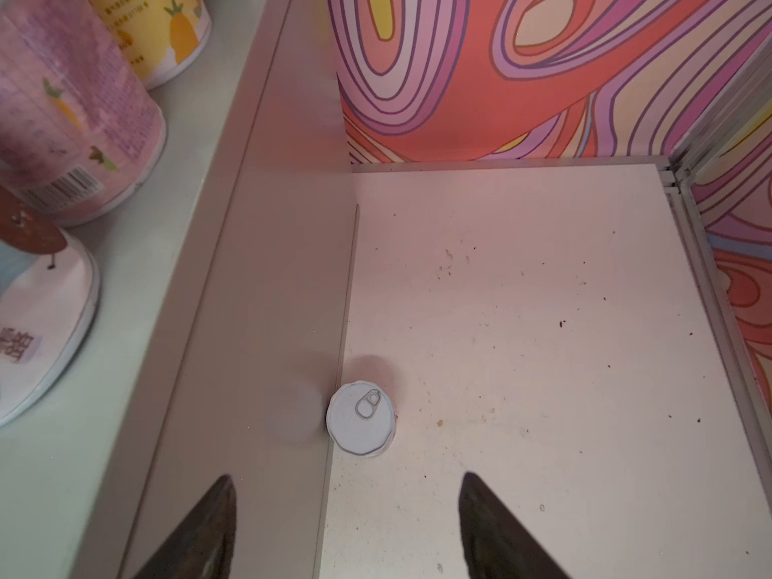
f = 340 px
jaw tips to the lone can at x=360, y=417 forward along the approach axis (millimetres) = 215
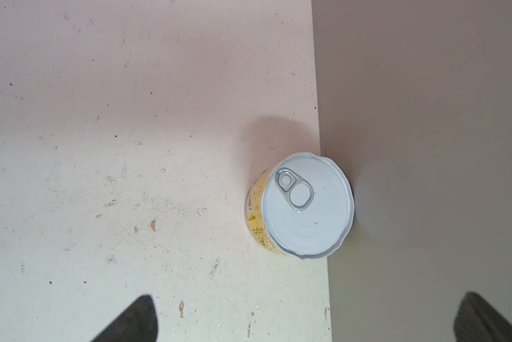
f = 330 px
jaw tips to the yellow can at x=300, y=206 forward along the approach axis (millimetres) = 135
